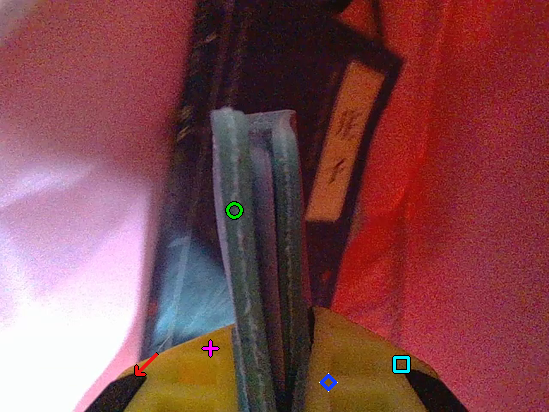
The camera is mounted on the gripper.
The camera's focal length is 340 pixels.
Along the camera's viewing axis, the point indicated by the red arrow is 64 mm out.
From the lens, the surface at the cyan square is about 65 mm away.
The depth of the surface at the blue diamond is 60 mm.
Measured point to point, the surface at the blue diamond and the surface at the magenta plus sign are 27 mm apart.
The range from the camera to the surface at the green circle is 60 mm.
